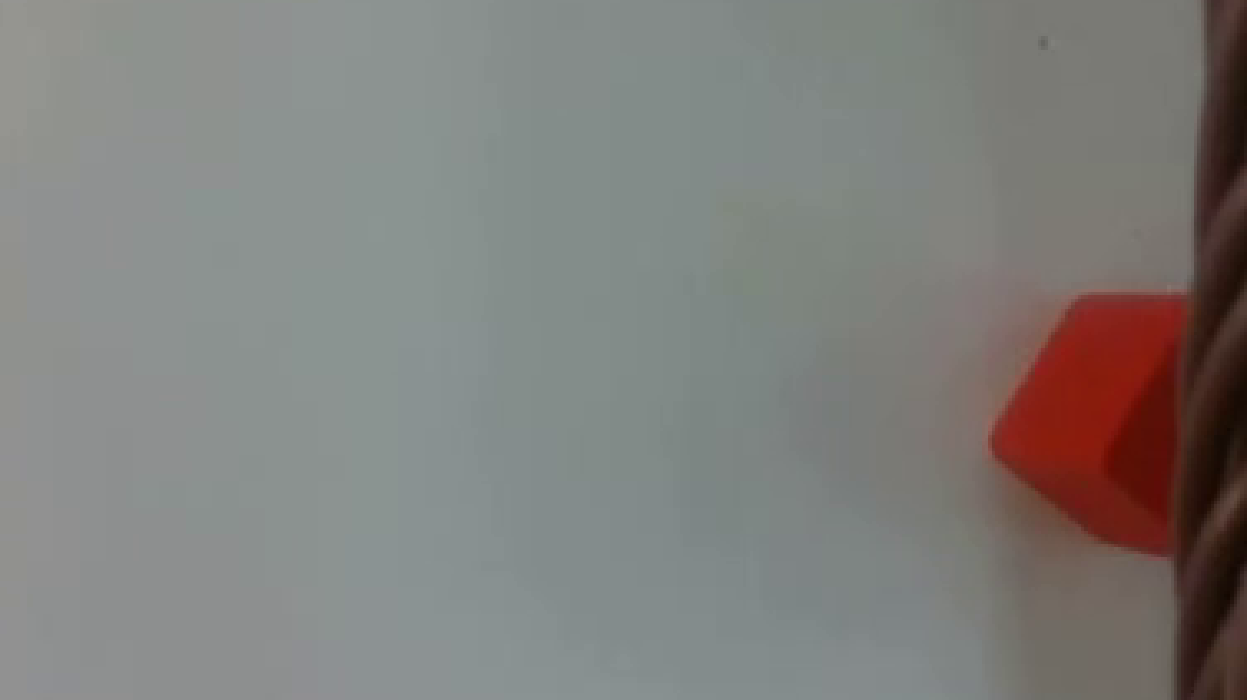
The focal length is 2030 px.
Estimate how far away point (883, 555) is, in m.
0.312
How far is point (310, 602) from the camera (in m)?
0.277
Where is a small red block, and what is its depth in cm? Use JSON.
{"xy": [1096, 419], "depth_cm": 30.0}
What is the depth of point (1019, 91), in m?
0.318
